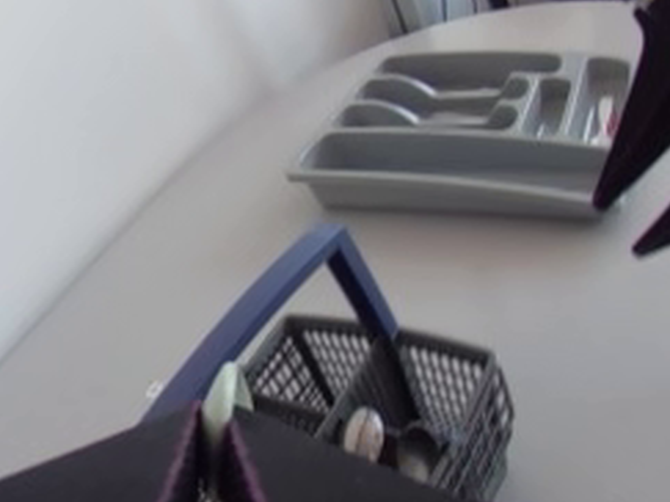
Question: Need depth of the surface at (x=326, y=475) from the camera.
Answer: around 7.1 cm

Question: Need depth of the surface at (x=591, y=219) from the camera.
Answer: around 54.9 cm

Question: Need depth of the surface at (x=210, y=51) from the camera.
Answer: around 98.6 cm

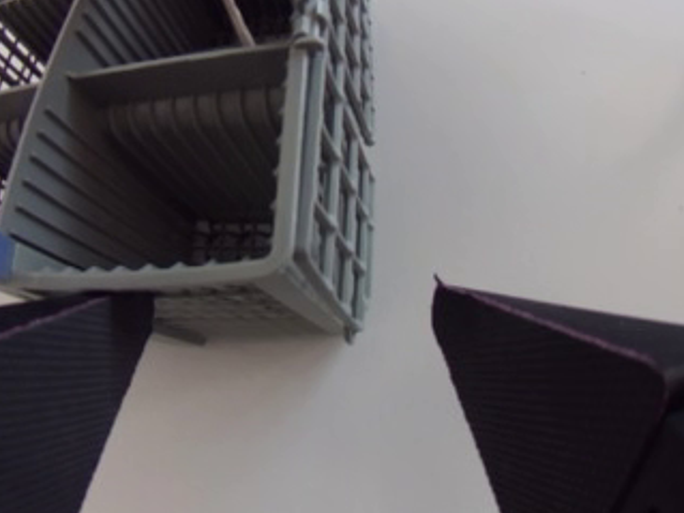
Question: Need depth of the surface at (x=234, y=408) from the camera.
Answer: around 19.4 cm

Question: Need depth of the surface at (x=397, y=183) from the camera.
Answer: around 21.1 cm

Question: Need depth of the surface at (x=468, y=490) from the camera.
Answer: around 17.1 cm

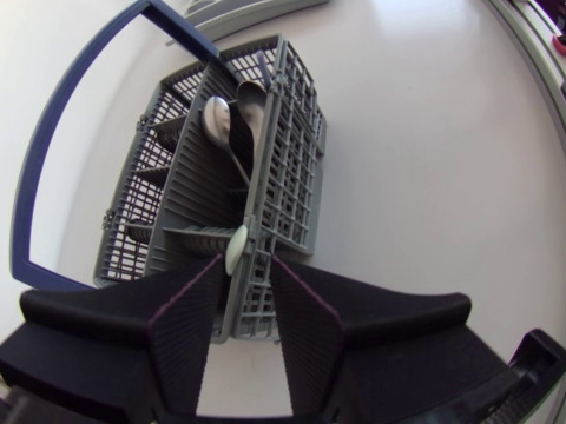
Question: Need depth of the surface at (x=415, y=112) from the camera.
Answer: around 23.5 cm

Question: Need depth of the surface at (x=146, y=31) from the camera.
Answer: around 68.4 cm

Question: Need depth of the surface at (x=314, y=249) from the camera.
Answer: around 24.0 cm

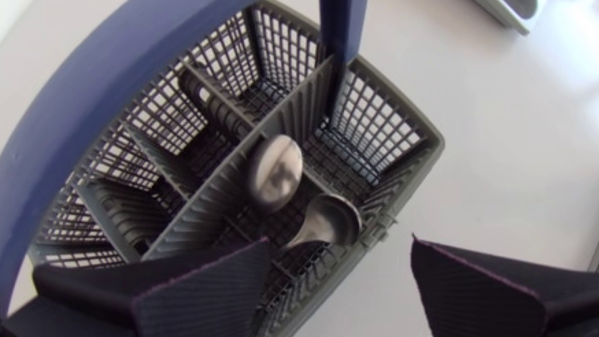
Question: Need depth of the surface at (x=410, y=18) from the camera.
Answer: around 29.2 cm

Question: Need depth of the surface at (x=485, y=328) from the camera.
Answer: around 5.8 cm

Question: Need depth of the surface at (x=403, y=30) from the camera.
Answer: around 28.9 cm

